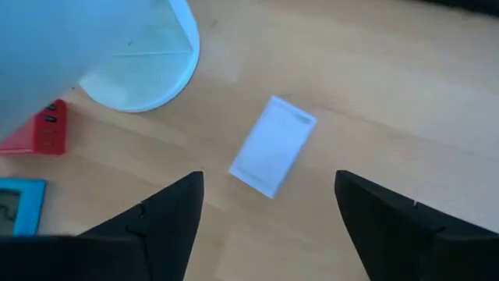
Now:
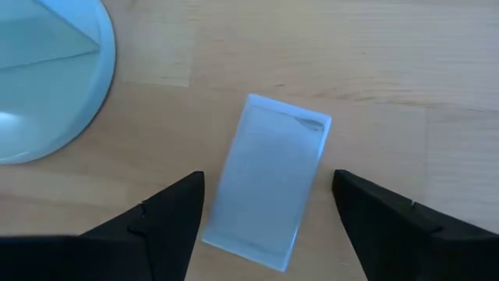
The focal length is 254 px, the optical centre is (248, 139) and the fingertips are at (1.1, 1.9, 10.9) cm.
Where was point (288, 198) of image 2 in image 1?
[283, 159]
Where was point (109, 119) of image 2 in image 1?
[188, 95]
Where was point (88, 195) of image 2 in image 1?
[168, 138]
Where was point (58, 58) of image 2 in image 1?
[169, 53]
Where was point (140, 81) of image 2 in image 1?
[210, 75]
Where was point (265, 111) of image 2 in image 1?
[278, 107]
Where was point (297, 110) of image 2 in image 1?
[298, 110]
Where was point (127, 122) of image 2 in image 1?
[198, 99]
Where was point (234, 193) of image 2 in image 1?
[252, 150]
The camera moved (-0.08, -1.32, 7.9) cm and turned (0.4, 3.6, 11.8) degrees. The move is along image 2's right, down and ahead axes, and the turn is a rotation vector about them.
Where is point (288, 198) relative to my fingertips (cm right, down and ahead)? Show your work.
Match in image 1: (283, 159)
Lens distortion: small
With the camera's turn undone = (283, 159) rotated by (-0.4, -3.6, -11.8) degrees = (270, 155)
Disparity in y = 155 - 198 = -43 px
Pixels from centre = 155 - 139 = 16 px
Depth = (focal length * move down - pixels from centre * move ahead) / disparity = (254 * (-1.32) - 16 * 7.9) / (-43) = (-335.28 - 126.4) / (-43) = -461.68 / (-43) = 10.7 cm
Right of the camera = (x - centre x) * depth / focal length = (288 - 248) * 10.7 / 254 = 1.7 cm
Down from the camera = (y - centre y) * depth / focal length = (198 - 139) * 10.7 / 254 = 2.5 cm
From the fingertips = (right, down, depth) - fingertips = (1.7, 2.5, 10.7) - (1.1, 1.9, 10.9) = (0.6, 0.6, -0.2) cm
Is that point where the fingertips would close? yes
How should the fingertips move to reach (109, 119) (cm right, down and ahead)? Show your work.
Match in image 1: (188, 95)
Lens distortion: small
With the camera's turn undone = (188, 95) rotated by (-0.4, -3.6, -11.8) degrees = (163, 111)
Disparity in x = 163 - 109 = 54 px
Pixels from centre = 163 - 248 = -85 px
Depth = (focal length * move right - pixels from centre * move ahead) / disparity = (254 * (-0.08) - (-85) * 7.9) / 54 = (-20.32 - (-671.5)) / 54 = 651.18 / 54 = 12.1 cm
Right of the camera = (x - centre x) * depth / focal length = (109 - 248) * 12.1 / 254 = -6.6 cm
Down from the camera = (y - centre y) * depth / focal length = (119 - 139) * 12.1 / 254 = -1.0 cm
From the fingertips = (right, down, depth) - fingertips = (-6.6, -1.0, 12.1) - (1.1, 1.9, 10.9) = (-7.7, -2.9, 1.2) cm
Is that point where the fingertips would close? no
